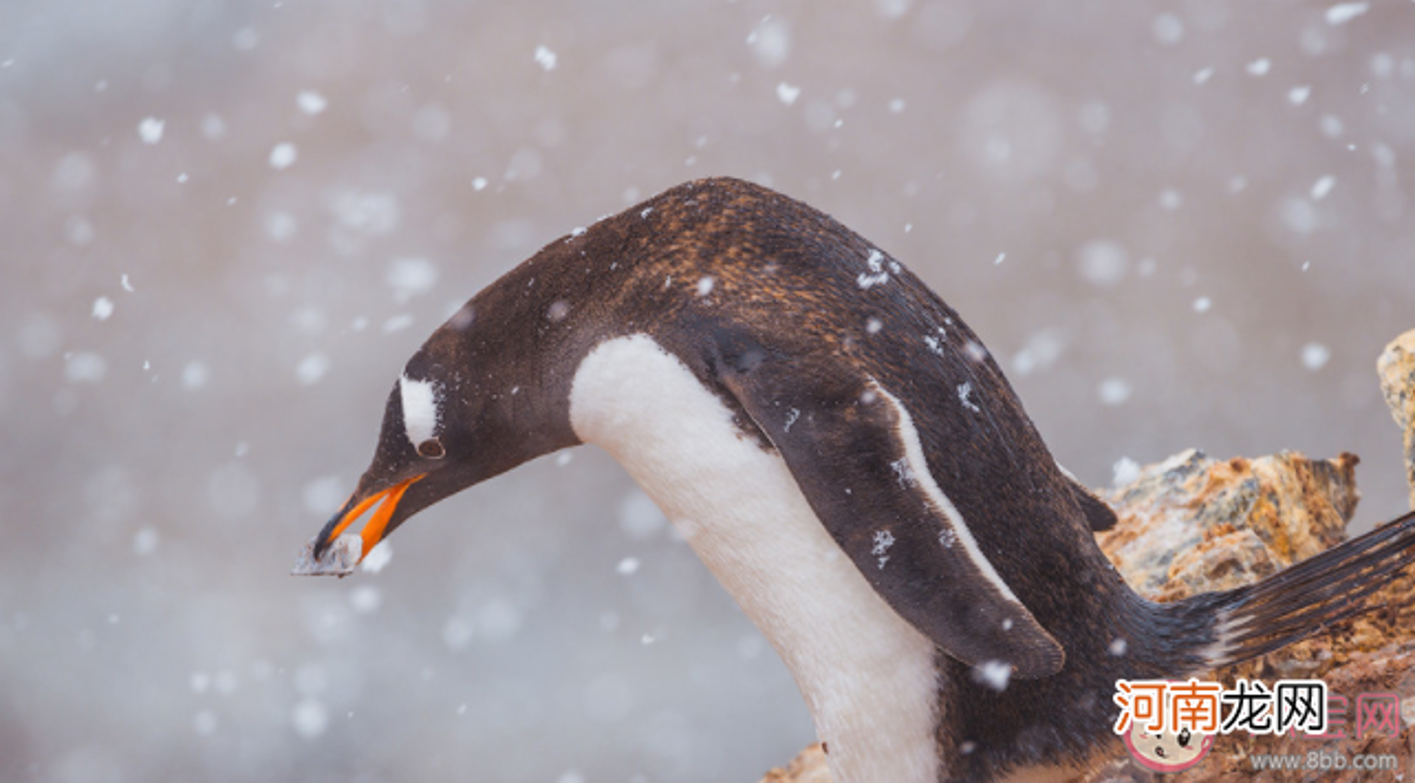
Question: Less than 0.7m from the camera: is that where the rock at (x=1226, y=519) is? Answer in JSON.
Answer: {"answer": false}

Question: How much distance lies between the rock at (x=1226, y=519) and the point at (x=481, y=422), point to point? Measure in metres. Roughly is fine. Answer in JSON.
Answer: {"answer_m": 0.49}

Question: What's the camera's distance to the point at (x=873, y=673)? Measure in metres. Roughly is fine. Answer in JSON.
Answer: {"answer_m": 0.84}

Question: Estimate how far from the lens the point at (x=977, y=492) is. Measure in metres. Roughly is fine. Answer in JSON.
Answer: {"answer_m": 0.82}

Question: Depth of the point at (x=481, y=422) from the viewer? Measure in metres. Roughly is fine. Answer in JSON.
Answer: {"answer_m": 0.89}

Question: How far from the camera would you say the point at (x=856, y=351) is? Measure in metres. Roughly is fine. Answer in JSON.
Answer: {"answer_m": 0.82}

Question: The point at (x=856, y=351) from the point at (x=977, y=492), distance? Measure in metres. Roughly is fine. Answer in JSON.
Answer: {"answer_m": 0.08}

